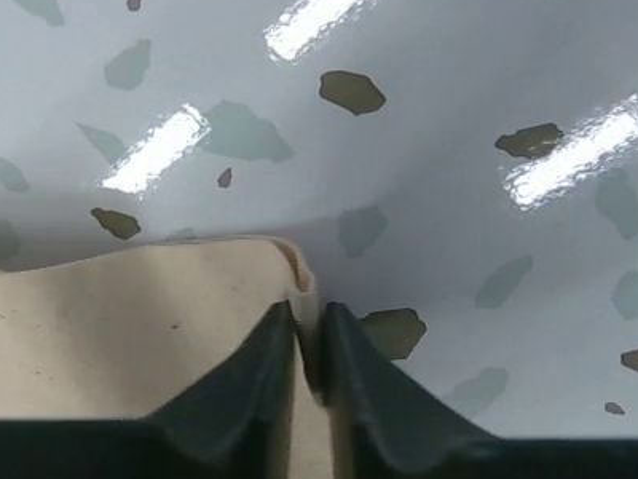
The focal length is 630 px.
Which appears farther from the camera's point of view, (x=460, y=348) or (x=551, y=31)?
(x=460, y=348)

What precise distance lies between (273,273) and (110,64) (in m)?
0.059

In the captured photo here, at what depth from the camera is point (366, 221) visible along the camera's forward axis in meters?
0.143

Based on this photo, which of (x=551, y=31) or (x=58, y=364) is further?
(x=58, y=364)

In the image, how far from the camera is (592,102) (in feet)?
0.407

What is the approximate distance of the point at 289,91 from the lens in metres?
0.134

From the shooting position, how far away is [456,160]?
0.133 metres

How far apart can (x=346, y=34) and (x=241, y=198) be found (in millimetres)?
44

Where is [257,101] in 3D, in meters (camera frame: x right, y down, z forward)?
(-0.013, -0.030, 0.136)

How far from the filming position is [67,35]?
0.138 m

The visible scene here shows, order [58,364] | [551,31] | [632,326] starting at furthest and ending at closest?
1. [58,364]
2. [632,326]
3. [551,31]

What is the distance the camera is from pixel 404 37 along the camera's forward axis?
12.6 centimetres

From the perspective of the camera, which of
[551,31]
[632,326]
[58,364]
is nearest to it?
[551,31]

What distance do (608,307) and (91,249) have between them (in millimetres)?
125

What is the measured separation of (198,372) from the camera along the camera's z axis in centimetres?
16.2

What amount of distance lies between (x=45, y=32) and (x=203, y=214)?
53mm

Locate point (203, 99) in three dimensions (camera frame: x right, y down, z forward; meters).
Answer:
(-0.025, -0.031, 0.138)

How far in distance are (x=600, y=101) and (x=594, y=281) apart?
0.040 m

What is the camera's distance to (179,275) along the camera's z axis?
152mm

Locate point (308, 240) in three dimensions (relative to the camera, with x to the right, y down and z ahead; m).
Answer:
(-0.002, 0.000, 0.147)

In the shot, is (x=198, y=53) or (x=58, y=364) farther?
(x=58, y=364)

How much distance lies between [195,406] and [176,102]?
0.077 meters

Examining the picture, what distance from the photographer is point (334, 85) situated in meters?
0.132
